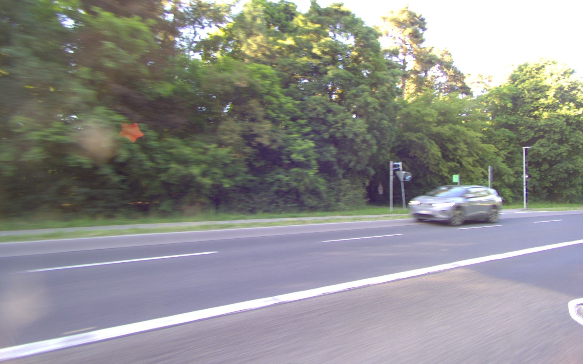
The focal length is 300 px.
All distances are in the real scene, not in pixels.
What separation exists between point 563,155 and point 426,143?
18564 millimetres

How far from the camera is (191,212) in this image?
14.6 meters

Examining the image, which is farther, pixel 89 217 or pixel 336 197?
pixel 336 197

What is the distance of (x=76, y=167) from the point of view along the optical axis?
39.4 feet

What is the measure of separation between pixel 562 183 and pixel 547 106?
9.06 m

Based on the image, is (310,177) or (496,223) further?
(310,177)

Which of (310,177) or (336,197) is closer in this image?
(310,177)

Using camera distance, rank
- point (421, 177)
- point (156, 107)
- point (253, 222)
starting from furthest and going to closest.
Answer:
point (421, 177) > point (156, 107) > point (253, 222)

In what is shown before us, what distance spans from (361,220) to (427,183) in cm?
2165

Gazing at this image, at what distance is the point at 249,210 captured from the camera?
16370 mm

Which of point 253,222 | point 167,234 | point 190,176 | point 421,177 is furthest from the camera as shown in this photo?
point 421,177

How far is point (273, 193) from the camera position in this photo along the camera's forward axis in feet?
54.9

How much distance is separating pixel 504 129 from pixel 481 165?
8114mm

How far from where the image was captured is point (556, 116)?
30.4m

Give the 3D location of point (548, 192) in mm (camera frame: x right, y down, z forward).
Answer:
(30347, 996, 35571)

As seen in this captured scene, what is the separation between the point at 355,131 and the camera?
19.3 m

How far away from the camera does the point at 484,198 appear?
12.9 meters

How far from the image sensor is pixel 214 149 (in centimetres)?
1552

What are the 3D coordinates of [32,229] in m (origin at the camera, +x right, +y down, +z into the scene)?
(-8.20, 1.36, 9.37)

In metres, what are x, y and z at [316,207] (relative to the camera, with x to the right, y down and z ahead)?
(1.39, 1.40, 18.51)

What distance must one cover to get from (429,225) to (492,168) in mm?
23738

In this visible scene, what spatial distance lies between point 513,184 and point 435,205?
2559 cm

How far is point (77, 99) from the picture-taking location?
10.4 meters
